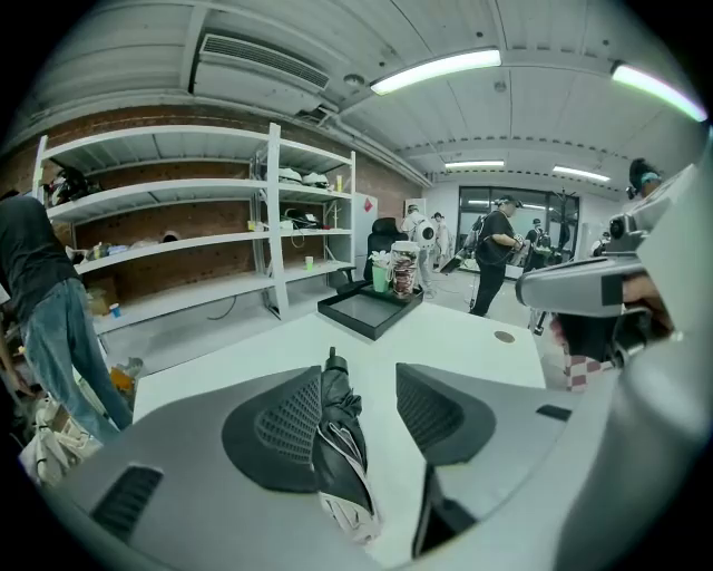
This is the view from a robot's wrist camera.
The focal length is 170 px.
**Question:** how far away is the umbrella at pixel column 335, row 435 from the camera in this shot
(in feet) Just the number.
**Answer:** 0.5

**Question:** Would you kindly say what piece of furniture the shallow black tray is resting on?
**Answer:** On the white table.

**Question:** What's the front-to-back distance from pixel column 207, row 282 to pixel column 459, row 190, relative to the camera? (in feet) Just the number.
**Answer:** 9.6

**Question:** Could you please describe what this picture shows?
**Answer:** A wide-angle view of an indoor workspace shows a white table in front of the gripper, tall white shelves against a brick wall, and several people around the room.

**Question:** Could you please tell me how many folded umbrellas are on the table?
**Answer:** There is one folded umbrella on the table.

